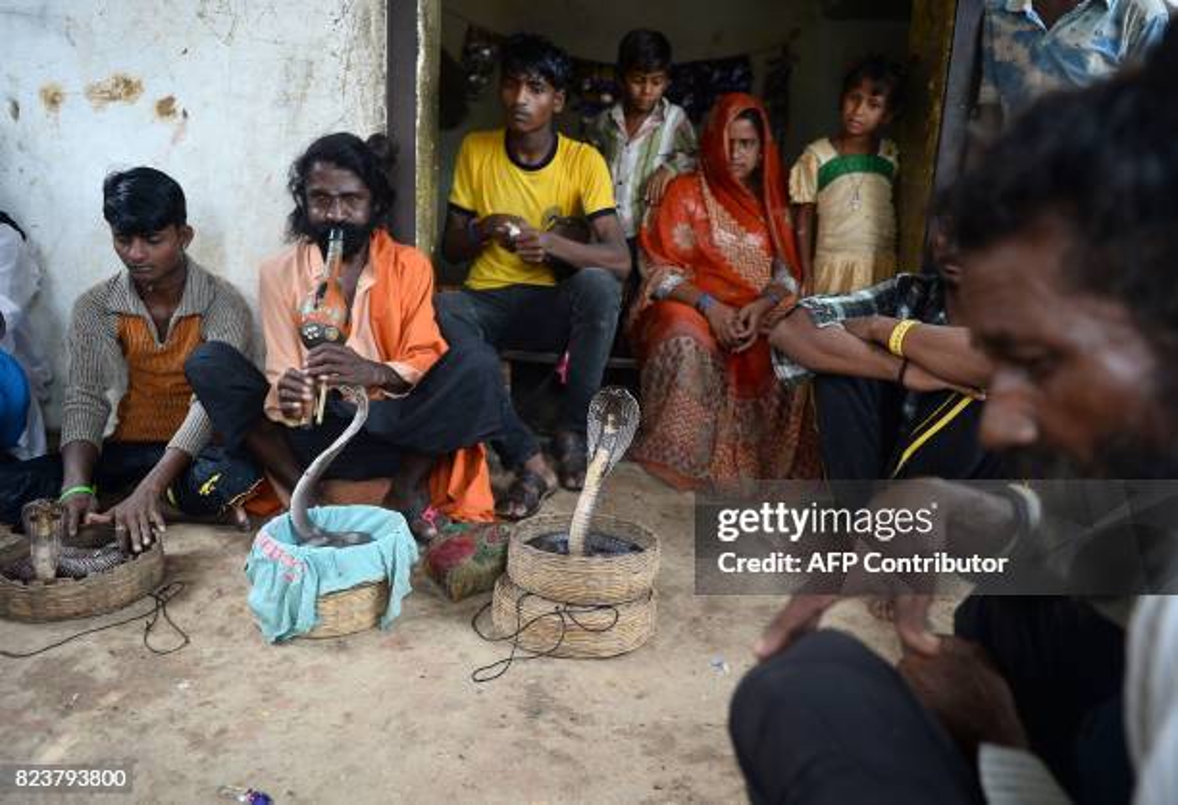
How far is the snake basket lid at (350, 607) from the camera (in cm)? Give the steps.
Opposite edges: (304, 636), (382, 615)
Real size ~ 22.1 cm
Apparent size = sqrt((382 - 304)**2 + (636 - 615)**2) = 81 px
Focal length ~ 970 px
Depth = focal length * real size / apparent size = 970 * 22.1 / 81 = 264.7 cm
